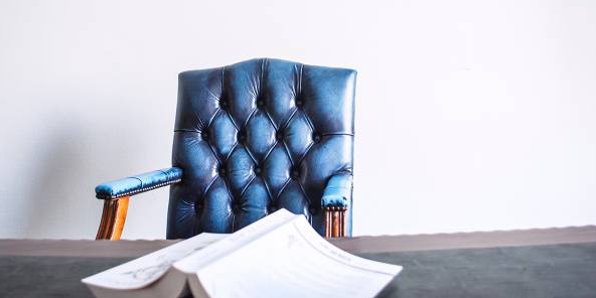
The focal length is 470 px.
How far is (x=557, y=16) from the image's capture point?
5.87 ft

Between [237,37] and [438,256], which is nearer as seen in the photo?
[438,256]

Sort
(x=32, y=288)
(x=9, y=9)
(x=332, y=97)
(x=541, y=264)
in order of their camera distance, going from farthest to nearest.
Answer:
1. (x=9, y=9)
2. (x=332, y=97)
3. (x=541, y=264)
4. (x=32, y=288)

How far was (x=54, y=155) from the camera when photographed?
1.69m

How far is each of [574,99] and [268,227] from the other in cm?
166

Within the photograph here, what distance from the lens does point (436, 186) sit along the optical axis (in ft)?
5.84

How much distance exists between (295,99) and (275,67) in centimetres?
10

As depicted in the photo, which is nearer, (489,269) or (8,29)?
(489,269)

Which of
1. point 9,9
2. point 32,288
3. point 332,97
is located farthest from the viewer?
point 9,9

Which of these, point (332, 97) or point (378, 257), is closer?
point (378, 257)

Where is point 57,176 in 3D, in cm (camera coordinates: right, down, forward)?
(-88, 10, 171)

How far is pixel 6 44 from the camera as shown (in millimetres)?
1655

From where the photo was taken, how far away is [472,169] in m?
1.79

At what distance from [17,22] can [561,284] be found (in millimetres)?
1814

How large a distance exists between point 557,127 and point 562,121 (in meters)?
0.03

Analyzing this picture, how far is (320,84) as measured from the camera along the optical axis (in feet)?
4.13

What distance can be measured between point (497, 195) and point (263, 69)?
3.52 ft

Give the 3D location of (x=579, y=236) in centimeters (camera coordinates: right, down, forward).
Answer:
(43, 13, 74)

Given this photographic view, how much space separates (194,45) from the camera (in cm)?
168

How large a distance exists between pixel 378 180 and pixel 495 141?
0.47 m

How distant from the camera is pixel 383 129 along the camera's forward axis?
1.74 metres

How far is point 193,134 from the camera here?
50.4 inches

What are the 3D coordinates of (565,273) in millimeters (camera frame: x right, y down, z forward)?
(315, 146, 570)
